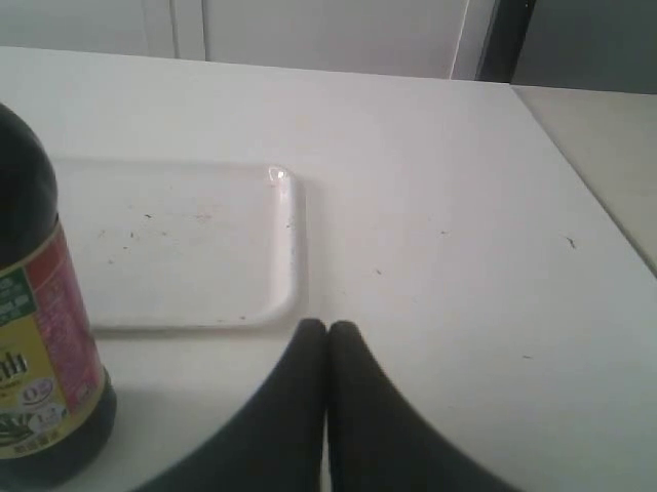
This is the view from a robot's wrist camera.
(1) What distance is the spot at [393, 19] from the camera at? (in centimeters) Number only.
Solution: 108.7
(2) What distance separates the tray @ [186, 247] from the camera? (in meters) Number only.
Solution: 0.377
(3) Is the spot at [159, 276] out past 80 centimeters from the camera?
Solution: No.
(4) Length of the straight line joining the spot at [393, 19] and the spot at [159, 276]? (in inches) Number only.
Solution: 35.9
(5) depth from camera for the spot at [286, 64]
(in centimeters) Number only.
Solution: 114.7
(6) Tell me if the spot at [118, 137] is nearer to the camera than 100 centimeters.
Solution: Yes.
